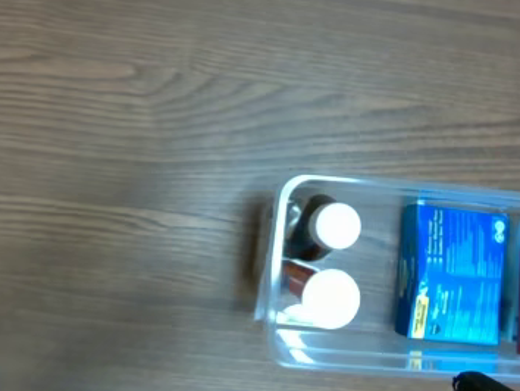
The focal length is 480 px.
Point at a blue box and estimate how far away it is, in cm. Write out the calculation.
Location: (451, 256)
Opposite edges: (445, 341), (456, 210)
Size in the image = √((456 - 445)² + (341 - 210)²) = 131 px
Physical size ≈ 11.0 cm
Depth = focal length · physical size / size in the image = 480 · 11.0 / 131 = 40.3 cm
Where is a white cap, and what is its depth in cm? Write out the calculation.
Location: (334, 219)
Opposite edges: (310, 226), (360, 226)
Size in the image = 360 - 310 = 50 px
Physical size ≈ 3.2 cm
Depth = focal length · physical size / size in the image = 480 · 3.2 / 50 = 30.7 cm
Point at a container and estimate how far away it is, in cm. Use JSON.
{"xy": [373, 338], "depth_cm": 42.2}
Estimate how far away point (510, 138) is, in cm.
44.3
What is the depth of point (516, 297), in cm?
39.0
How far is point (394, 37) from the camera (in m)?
0.434
